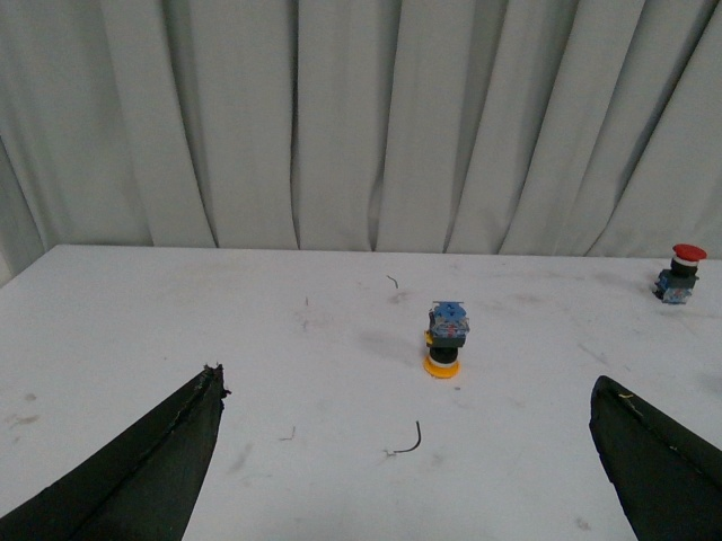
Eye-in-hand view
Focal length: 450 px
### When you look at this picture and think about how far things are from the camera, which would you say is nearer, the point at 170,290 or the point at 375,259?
The point at 170,290

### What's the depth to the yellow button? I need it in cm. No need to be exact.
~45 cm

